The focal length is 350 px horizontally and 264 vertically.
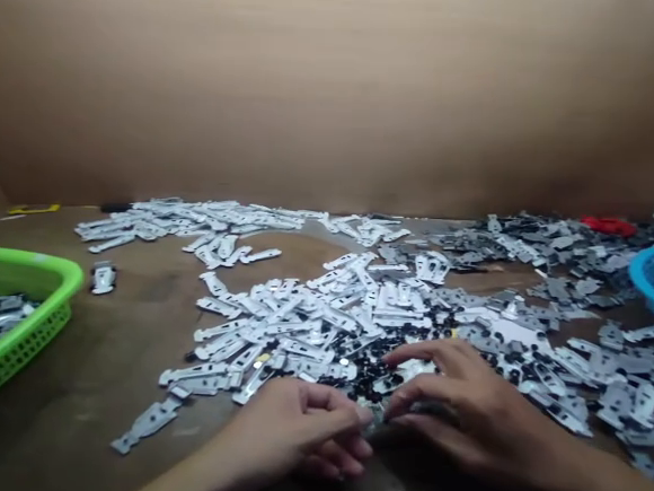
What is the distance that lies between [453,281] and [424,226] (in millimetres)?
180

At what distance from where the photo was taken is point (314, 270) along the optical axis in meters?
0.516

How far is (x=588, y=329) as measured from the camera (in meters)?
0.412

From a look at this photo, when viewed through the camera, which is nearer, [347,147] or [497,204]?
[347,147]

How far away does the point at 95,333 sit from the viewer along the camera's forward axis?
16.69 inches

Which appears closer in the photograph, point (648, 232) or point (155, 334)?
point (155, 334)

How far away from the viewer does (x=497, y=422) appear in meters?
0.230

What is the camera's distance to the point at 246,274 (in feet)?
1.648

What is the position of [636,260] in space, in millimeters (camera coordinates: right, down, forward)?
(415, 27, 440)

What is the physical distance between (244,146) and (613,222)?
67.8cm

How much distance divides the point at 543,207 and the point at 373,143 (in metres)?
0.372

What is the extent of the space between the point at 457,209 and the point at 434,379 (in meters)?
0.478

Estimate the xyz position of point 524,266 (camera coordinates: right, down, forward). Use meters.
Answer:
(0.306, 0.044, 0.527)

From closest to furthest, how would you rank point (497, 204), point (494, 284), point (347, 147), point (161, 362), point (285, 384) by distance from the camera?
1. point (285, 384)
2. point (161, 362)
3. point (494, 284)
4. point (347, 147)
5. point (497, 204)

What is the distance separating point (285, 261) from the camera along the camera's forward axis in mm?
535

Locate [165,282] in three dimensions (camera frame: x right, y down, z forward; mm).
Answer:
(-209, 62, 495)

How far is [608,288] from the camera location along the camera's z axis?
1.572ft

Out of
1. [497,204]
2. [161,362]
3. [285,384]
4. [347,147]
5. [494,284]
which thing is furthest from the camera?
[497,204]

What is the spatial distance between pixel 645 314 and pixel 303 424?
19.02 inches

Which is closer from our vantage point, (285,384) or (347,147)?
(285,384)

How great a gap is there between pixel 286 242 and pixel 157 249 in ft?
0.623

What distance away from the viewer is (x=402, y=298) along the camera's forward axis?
0.458 m

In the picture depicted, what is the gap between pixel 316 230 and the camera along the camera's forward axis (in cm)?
61.2
